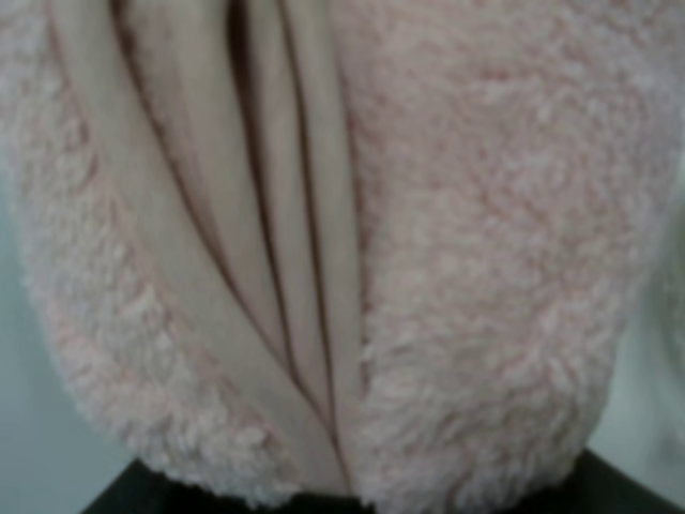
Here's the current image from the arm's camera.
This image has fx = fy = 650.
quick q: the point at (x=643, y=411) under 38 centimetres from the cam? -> yes
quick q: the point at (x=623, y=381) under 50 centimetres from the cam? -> yes
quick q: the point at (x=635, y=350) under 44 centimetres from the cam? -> yes
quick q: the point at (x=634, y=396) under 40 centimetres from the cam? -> yes
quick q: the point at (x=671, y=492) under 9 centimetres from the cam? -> no
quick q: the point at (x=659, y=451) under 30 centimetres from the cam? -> yes
